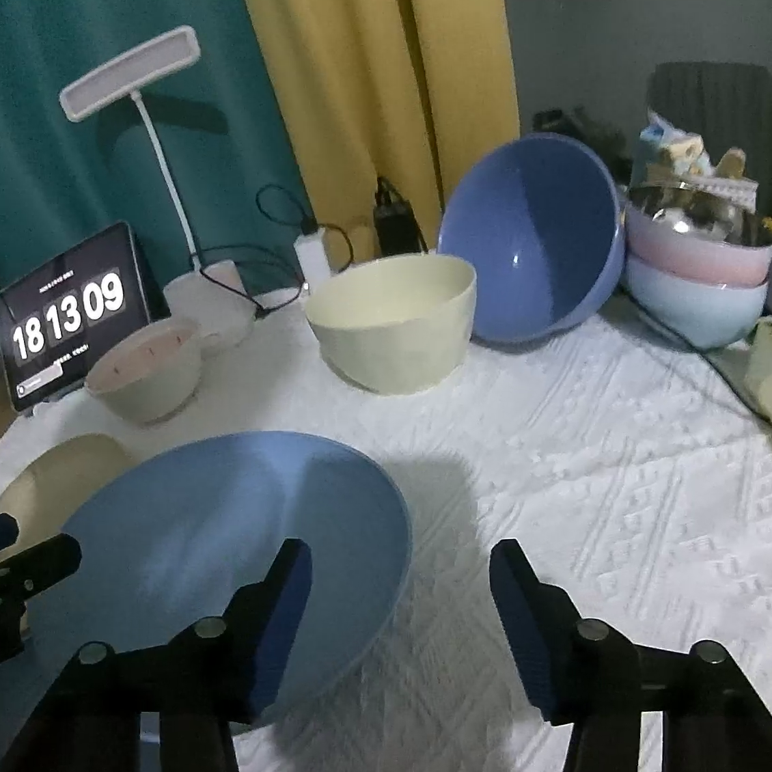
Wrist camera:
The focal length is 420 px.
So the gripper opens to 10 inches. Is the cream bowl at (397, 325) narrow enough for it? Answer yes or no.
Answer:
Yes.
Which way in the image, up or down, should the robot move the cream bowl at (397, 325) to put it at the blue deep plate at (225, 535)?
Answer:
down
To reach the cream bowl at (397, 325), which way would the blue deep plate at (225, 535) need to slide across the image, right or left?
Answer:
right
